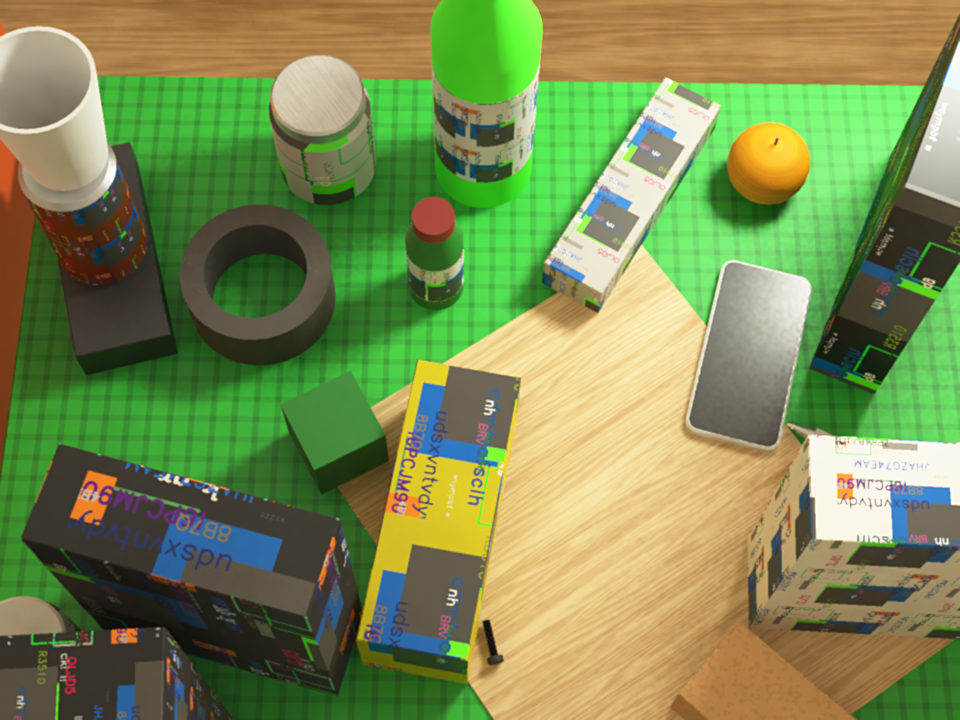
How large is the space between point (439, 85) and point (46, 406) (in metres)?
0.37

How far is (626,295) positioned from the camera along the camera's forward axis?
1.20 m

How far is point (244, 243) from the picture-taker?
1187mm

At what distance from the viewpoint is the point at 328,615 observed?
0.94 m

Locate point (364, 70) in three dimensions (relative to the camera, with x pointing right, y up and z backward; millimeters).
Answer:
(-160, 402, -2181)

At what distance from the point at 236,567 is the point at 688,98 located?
21.90 inches

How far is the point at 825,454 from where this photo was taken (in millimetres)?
917

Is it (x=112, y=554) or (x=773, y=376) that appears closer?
(x=112, y=554)

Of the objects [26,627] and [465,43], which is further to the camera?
[465,43]

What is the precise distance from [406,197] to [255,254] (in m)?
0.13

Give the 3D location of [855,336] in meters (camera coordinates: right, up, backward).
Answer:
(0.263, 0.016, -1.101)

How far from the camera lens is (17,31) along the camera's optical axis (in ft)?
3.24

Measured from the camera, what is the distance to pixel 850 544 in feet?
2.96

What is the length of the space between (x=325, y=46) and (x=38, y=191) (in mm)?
1195

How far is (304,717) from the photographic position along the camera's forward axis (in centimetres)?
107.1

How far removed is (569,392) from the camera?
1164mm

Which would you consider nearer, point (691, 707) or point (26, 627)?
point (26, 627)
